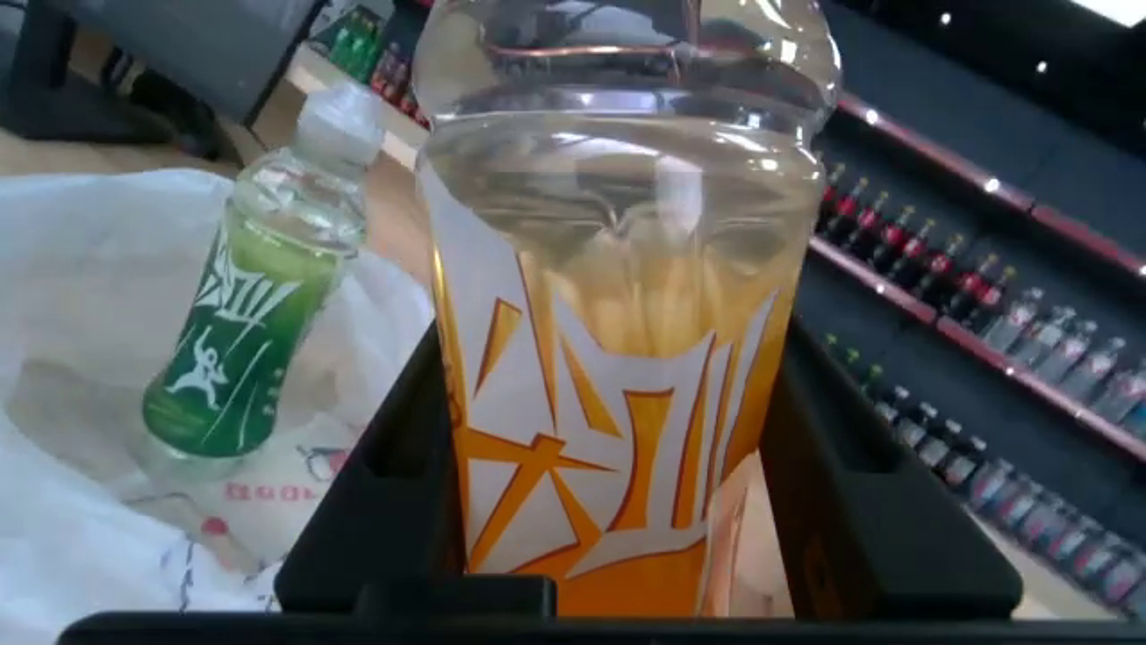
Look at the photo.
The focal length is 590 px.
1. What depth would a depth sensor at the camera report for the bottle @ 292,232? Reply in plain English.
From the viewpoint of this photo, the bottle @ 292,232 is 27.9 centimeters away.
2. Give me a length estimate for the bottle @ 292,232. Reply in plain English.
Measured along its longest side, the bottle @ 292,232 is about 23.2 centimeters.
